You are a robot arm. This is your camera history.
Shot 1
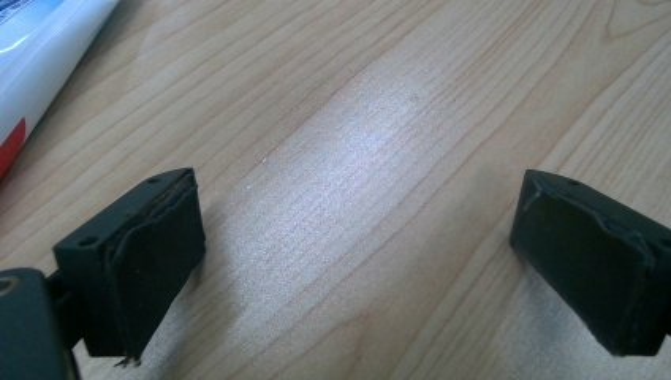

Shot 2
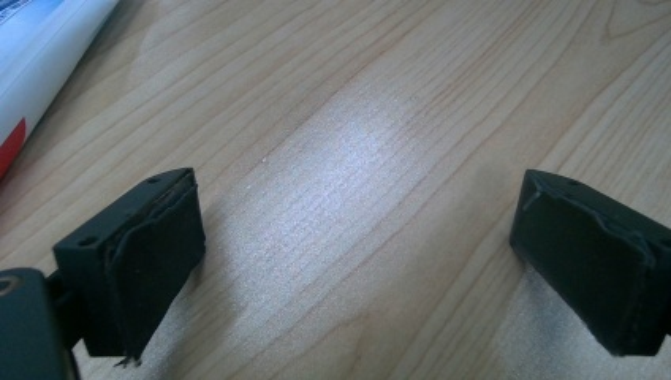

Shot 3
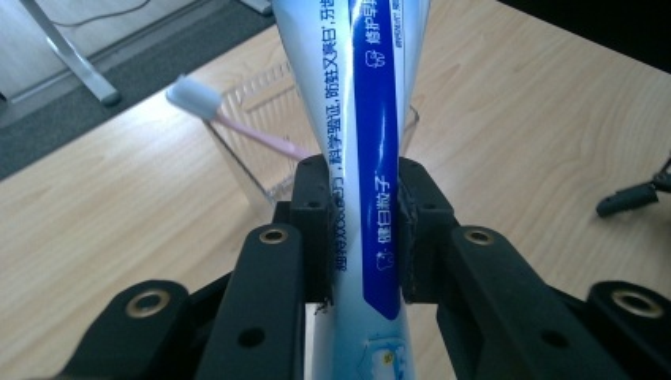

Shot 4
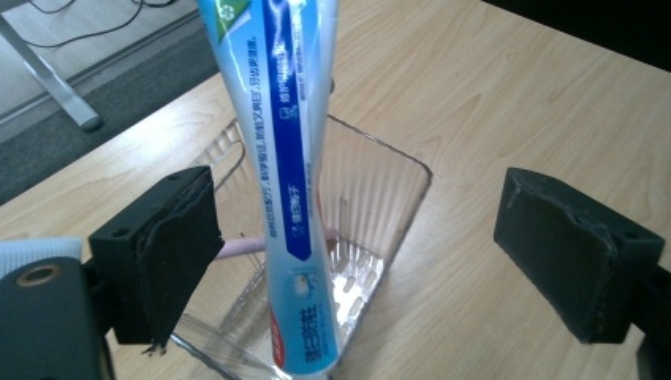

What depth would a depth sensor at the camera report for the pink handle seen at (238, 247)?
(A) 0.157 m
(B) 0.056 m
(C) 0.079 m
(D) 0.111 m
(A)
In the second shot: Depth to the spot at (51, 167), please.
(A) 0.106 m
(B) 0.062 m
(A)
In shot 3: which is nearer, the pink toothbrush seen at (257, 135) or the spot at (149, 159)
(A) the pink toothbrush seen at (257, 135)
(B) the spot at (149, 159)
(A)
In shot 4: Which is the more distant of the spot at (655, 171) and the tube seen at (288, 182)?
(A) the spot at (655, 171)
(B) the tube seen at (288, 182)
(A)
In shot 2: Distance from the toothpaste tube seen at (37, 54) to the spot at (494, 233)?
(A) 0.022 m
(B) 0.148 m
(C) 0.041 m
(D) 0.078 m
(B)
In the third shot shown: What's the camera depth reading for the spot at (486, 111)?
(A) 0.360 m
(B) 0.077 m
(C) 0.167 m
(A)
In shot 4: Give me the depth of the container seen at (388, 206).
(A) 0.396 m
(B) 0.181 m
(B)
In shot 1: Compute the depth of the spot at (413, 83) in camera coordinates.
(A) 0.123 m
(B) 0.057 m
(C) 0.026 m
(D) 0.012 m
(A)
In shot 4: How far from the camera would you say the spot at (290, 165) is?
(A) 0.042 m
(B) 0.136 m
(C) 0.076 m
(B)
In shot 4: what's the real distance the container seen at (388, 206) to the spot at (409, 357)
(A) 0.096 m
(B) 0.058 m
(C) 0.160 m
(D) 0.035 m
(A)
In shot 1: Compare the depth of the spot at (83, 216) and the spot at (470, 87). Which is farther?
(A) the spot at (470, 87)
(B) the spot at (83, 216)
(A)
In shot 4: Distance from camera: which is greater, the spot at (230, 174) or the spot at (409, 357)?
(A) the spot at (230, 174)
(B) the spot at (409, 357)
(B)
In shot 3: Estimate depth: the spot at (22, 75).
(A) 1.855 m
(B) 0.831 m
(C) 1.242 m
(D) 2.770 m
(C)
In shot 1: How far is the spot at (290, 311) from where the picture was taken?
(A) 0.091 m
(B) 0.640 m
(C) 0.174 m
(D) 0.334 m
(A)
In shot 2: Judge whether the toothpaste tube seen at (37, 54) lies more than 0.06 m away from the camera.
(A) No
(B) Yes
(B)
